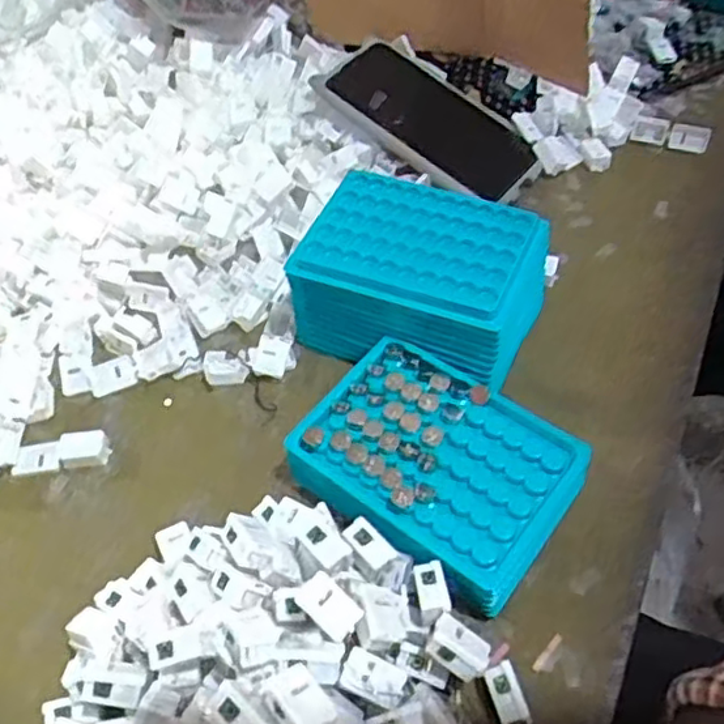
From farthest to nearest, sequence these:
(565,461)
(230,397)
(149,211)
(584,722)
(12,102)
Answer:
(12,102), (149,211), (230,397), (565,461), (584,722)

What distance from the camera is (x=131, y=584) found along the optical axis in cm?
37.8

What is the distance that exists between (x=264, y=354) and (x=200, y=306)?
0.192ft

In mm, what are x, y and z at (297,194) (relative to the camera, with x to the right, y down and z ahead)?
(-46, -119, 539)

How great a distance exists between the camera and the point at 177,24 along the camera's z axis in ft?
1.978

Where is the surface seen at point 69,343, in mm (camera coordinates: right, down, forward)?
(-186, -12, 486)

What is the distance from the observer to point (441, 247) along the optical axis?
430 mm

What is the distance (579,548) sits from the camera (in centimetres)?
40.1

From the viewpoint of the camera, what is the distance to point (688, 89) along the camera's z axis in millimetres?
611

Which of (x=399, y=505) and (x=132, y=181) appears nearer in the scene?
(x=399, y=505)

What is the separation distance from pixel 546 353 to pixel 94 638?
296 millimetres

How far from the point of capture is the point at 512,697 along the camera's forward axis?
0.338 meters

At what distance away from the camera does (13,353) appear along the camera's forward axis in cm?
47.3

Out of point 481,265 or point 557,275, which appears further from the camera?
point 557,275

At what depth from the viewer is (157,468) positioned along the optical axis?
437 mm

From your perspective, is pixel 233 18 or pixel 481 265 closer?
pixel 481 265

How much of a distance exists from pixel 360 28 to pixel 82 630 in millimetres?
633

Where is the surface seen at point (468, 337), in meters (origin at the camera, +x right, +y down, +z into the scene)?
(0.058, -0.013, 0.412)

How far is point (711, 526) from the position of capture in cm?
112.3

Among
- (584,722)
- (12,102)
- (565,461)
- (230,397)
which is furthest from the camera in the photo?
(12,102)

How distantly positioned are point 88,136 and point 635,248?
41.1 centimetres

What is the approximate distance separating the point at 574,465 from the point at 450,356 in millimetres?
90

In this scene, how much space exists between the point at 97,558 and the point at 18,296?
204mm
